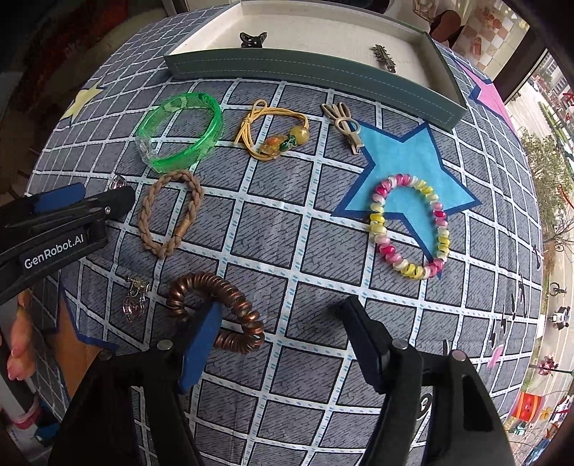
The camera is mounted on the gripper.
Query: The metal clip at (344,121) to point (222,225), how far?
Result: 11.7 cm
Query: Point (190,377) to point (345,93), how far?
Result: 22.1 cm
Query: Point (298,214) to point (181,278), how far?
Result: 8.1 cm
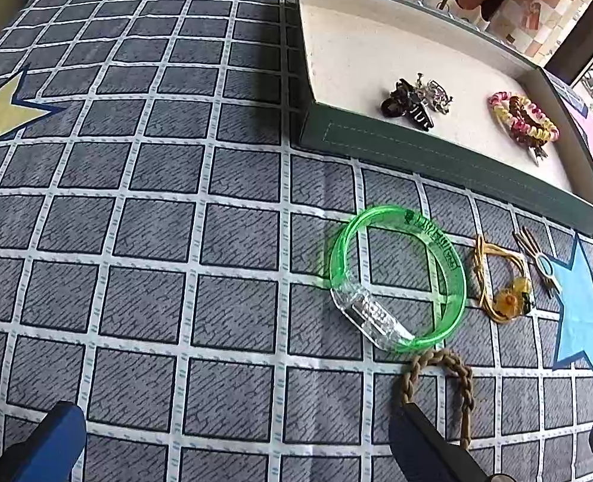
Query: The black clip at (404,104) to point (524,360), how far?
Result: 18.0 cm
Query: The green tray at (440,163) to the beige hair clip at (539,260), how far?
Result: 10.3 cm
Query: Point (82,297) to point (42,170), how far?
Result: 8.7 cm
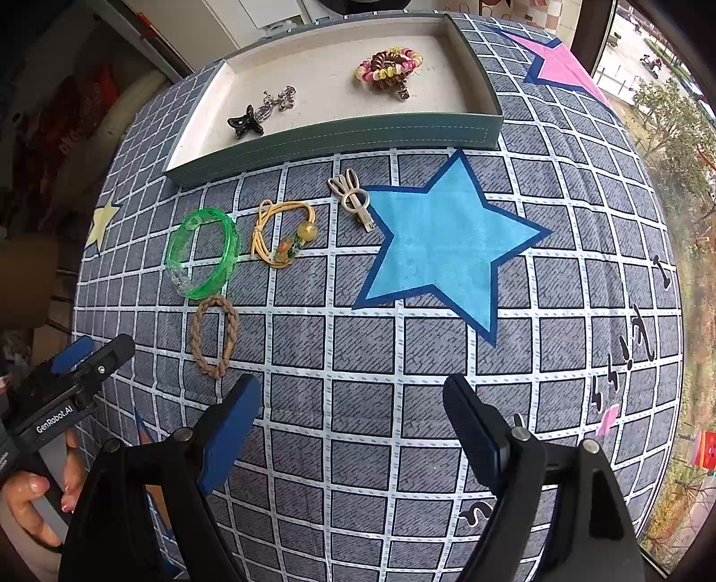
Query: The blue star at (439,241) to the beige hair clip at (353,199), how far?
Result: 6.4 cm
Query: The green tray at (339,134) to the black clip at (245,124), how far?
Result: 10.8 cm
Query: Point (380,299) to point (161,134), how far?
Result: 40.5 cm
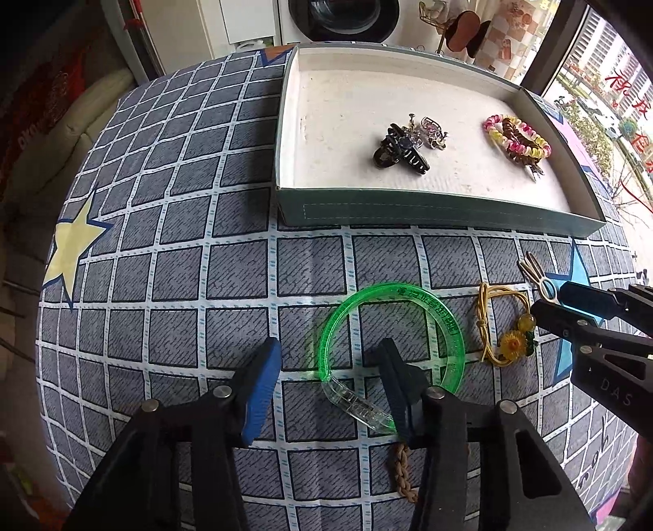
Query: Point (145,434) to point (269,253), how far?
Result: 11.1 cm
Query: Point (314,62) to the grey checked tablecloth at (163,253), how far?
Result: 23.8 cm
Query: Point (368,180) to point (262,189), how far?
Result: 6.9 cm
